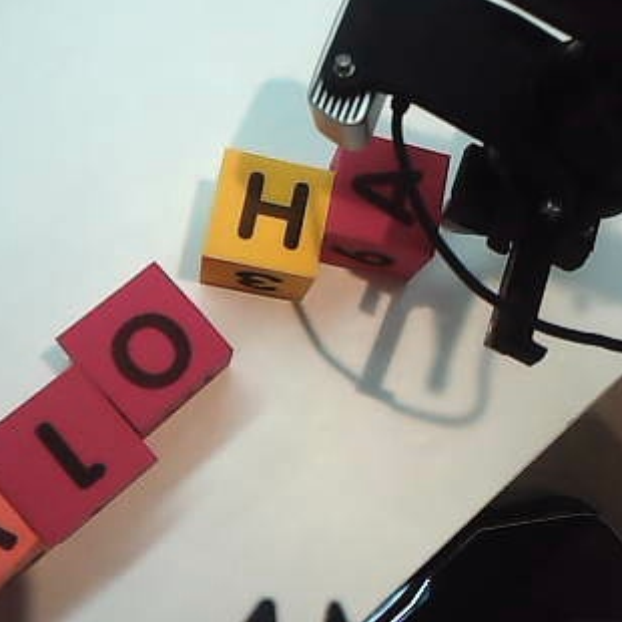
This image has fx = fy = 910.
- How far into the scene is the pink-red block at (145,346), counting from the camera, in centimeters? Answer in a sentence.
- The camera is separated from the pink-red block at (145,346) by 37 centimeters.
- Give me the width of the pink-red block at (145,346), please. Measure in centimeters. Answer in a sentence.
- The pink-red block at (145,346) is roughly 5 centimeters across.
